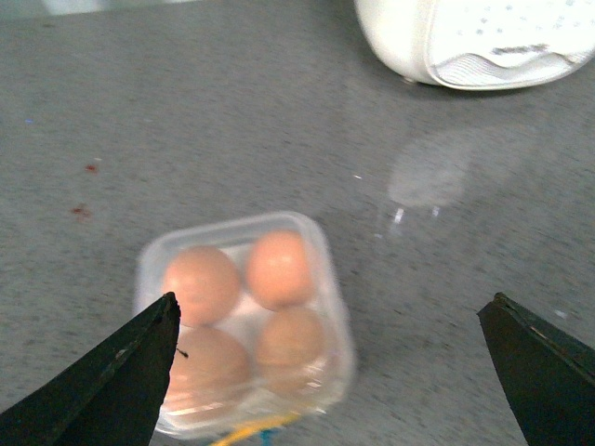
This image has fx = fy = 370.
To center the gripper on the smooth orange-brown egg seen at 209,373, go left or right?
Answer:
Left
Can you confirm the jaws are lined up with the egg bowl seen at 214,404 to within 0.03m? (yes/no)
Answer:
No
Still short of the smooth orange-brown egg seen at 209,373 after the jaws advance 0.062m straight ahead? (yes/no)
Answer:
No
How should the TCP move vertically in its camera image, up or down, to point straight at the smooth orange-brown egg seen at 209,373?
Answer:
Down
From the fingertips, how far forward (along the gripper axis) is the egg bowl? A rough figure will do.
Answer:
~0.02m
